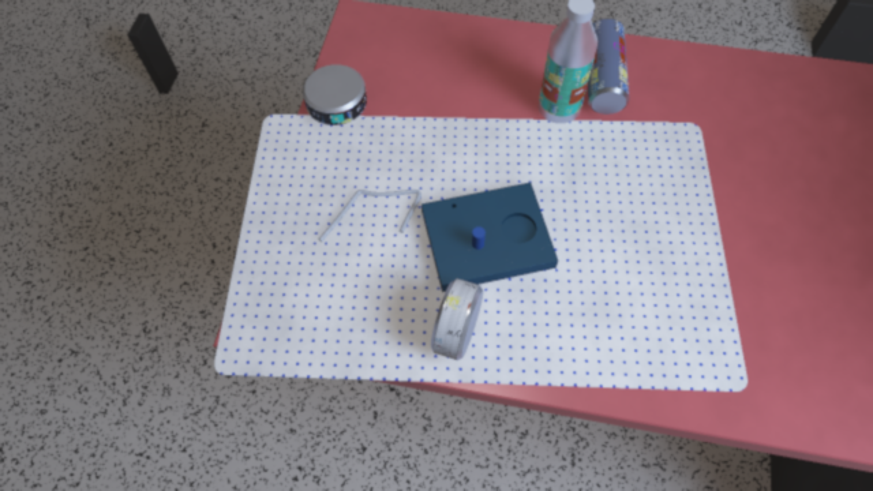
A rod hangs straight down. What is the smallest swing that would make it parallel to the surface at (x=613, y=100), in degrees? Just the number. 0
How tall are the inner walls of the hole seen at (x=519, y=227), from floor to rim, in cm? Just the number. 0.8
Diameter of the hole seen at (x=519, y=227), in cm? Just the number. 4.3
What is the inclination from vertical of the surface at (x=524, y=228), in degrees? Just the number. 89
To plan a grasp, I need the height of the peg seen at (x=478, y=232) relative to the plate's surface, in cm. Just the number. 2.8
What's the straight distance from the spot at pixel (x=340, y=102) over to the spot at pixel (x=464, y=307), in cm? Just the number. 35.8
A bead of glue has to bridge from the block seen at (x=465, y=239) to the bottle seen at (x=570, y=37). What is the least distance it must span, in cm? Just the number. 11.6
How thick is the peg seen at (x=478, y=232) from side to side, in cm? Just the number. 1.5
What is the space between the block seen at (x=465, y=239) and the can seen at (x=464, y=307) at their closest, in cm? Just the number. 1.6
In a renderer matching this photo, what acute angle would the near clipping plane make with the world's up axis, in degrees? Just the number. 61
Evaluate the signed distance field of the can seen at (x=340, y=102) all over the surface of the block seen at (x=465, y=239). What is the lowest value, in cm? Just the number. 17.3
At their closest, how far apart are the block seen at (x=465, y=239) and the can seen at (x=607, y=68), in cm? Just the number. 15.1
